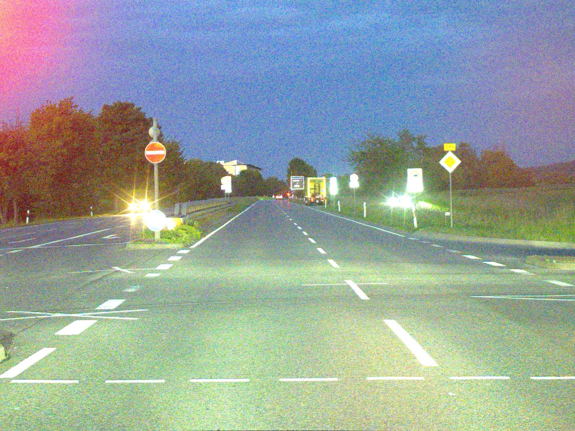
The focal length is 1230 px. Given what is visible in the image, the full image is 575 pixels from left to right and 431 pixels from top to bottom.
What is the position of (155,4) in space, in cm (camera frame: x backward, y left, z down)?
(-3442, 369, -586)

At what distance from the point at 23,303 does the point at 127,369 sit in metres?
7.08

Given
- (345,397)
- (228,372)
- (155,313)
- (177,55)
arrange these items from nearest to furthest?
(345,397) < (228,372) < (155,313) < (177,55)

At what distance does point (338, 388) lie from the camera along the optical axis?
9732mm

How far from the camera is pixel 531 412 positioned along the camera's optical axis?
867 centimetres

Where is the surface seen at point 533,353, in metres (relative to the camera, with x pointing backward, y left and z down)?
(-11.84, -2.35, 1.32)

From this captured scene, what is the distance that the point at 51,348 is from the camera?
39.6 feet

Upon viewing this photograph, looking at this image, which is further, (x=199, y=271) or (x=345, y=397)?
(x=199, y=271)

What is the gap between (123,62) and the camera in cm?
3473

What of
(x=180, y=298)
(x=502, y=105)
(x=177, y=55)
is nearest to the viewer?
(x=180, y=298)

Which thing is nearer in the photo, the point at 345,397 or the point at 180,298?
the point at 345,397

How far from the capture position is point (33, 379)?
10.1m

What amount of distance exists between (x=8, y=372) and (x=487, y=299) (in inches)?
371

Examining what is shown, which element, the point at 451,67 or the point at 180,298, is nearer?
the point at 180,298

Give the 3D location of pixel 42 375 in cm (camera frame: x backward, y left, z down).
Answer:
(-1029, 205, 133)

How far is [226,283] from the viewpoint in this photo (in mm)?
21048

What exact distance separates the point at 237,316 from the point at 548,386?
6.19 metres

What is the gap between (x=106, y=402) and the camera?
30.0 feet

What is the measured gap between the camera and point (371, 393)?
31.2 feet

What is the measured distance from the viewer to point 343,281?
21.4 metres

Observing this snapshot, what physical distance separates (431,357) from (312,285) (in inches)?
361

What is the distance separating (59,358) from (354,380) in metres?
2.93

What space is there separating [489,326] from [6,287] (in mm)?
9334
